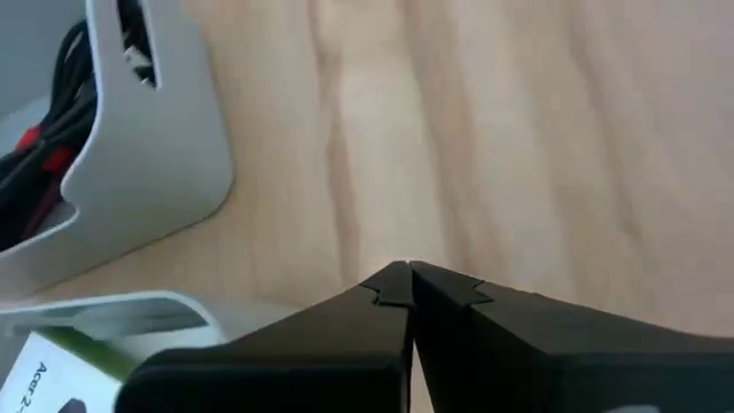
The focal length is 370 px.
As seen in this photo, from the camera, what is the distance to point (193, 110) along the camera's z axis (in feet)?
0.611

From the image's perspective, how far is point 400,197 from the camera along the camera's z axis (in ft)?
0.584

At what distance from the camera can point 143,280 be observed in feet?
0.668

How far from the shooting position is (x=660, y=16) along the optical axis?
16.5 cm

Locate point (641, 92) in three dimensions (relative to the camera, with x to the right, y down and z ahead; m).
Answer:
(0.119, -0.051, 0.160)

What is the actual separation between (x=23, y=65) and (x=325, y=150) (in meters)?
0.187

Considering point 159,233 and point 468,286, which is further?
point 159,233

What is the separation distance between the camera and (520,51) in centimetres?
17.9

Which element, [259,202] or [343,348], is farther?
[259,202]

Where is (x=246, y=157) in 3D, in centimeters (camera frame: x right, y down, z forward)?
(-6.8, -2.9, 20.4)

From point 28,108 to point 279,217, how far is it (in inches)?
7.75

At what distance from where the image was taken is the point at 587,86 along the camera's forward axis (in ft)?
0.548

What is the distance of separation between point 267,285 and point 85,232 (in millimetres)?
87

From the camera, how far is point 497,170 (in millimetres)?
169

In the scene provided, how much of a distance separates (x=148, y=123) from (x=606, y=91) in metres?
0.198

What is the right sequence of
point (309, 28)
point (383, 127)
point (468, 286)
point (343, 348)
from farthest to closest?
point (309, 28)
point (383, 127)
point (468, 286)
point (343, 348)

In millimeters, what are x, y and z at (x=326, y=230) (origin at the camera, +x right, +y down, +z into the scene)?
(-22, 10, 184)

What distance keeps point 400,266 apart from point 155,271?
0.166m

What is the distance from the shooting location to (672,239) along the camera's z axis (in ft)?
0.481

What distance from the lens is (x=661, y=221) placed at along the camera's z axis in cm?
14.9

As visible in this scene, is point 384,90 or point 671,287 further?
point 384,90

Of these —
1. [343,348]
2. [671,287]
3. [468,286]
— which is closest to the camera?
[343,348]

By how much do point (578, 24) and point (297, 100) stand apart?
5.69 inches
